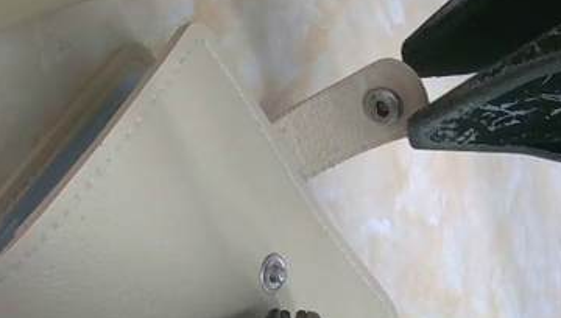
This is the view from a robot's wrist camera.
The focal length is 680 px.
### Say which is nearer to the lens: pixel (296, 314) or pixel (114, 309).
pixel (114, 309)

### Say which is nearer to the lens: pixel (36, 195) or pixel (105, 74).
pixel (36, 195)

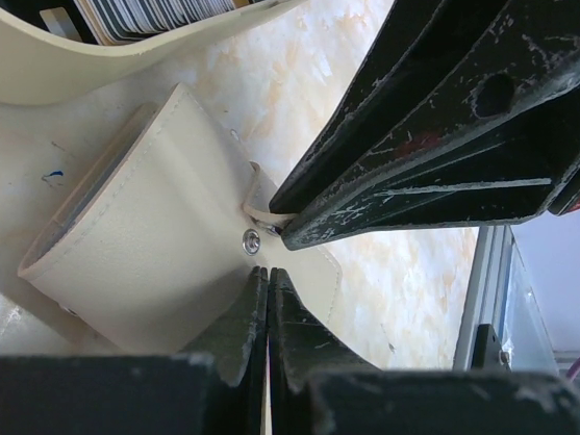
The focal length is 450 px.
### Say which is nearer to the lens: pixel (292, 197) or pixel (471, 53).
pixel (471, 53)

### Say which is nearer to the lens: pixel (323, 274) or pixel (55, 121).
pixel (55, 121)

